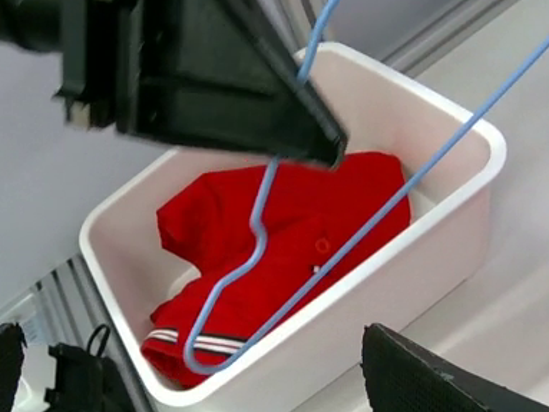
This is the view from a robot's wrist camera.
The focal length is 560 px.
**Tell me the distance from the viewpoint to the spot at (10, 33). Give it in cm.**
About 22.0 centimeters.

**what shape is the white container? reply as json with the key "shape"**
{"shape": "rectangular with rounded corners"}

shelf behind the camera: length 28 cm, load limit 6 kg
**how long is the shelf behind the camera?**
the shelf behind the camera is 28 cm long.

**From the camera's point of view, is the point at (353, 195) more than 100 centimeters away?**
No.

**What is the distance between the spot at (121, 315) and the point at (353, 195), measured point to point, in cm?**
About 25.0 centimeters.

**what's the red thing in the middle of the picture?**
a piece of clothing

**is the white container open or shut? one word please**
open

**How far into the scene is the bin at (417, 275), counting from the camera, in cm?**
About 49.2 centimeters.

